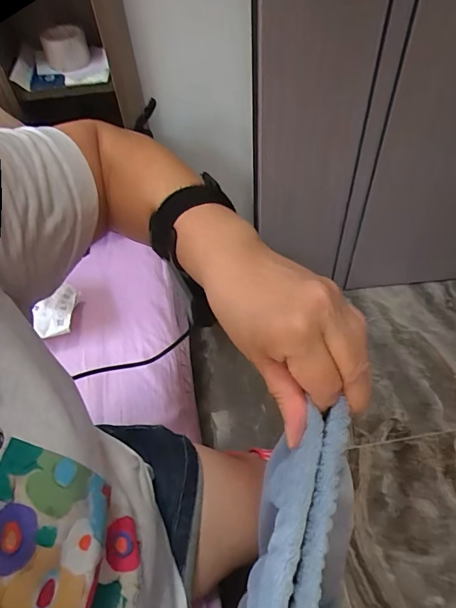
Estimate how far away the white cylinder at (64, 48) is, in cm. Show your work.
Edge pixels: (59, 25), (73, 71)
Physical size ≈ 9.9 cm
Size in pixels = √((73 − 59)² + (71 − 25)²) = 48 px
Focal length ≈ 430 px
Depth = focal length × physical size / size in pixels = 430 × 9.9 / 48 = 88.7 cm
